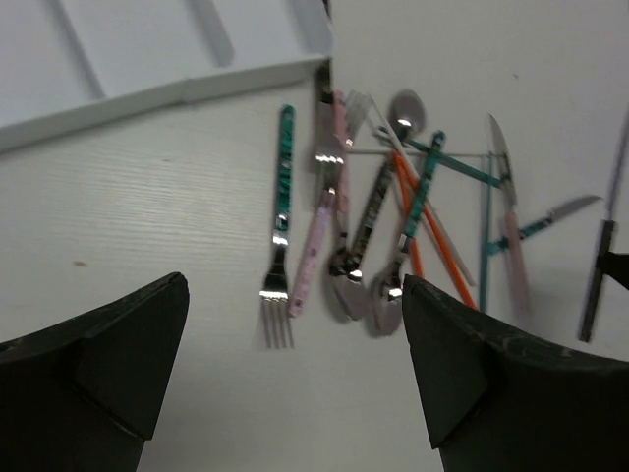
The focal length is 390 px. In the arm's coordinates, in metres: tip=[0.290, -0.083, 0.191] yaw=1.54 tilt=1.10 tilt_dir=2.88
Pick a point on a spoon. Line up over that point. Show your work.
Spoon: at (407, 113)
Spot straight below the gripper: (210, 294)
Gap right in the image ≈ 0.190 m
Gap up in the image ≈ 0.187 m
Image right, in the arm's axes = (cos(yaw), sin(yaw)) = (cos(1.54), sin(1.54)) = (0.031, 1.000)
Image up, in the arm's axes = (-sin(yaw), cos(yaw)) = (-1.000, 0.031)
Move = gap right × image right + gap up × image up = 0.190 × (0.031, 1.000) + 0.187 × (-1.000, 0.031) = (-0.181, 0.196) m
Target = tip + move = (0.290, -0.083) + (-0.181, 0.196) = (0.109, 0.113) m
Length of the move = √((-0.181)² + 0.196²) = 0.267 m
Lined up before moving (within 0.02 m)? 0.267 ≥ 0.02, so no
